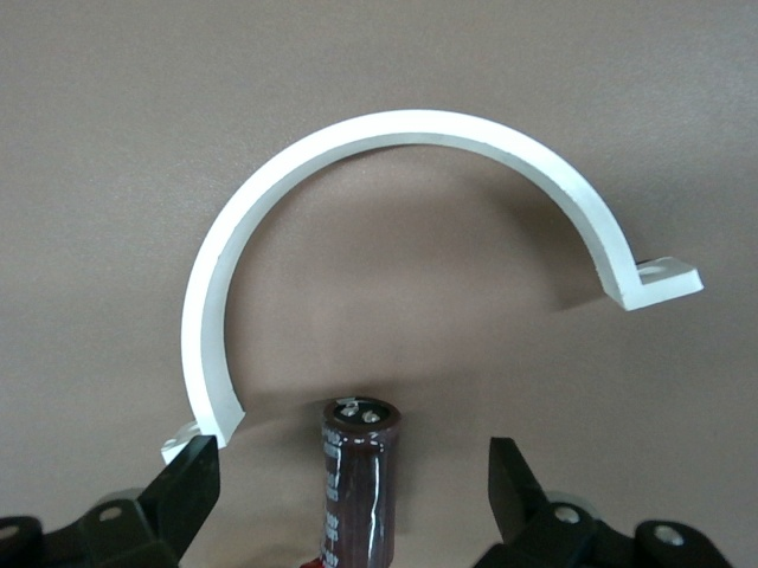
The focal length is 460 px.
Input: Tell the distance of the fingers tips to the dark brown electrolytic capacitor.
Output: 0.6 cm
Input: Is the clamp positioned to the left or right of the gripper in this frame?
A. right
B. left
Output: A
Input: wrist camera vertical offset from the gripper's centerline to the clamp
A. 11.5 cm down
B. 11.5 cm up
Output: B
